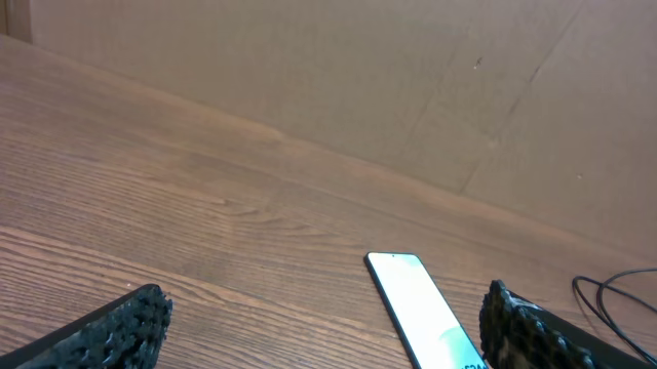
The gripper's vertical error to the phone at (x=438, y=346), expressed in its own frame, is 199 millimeters down.
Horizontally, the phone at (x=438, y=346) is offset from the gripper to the right.
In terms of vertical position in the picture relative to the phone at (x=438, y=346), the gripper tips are further up.
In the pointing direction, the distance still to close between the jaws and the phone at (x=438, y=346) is 140 millimeters.
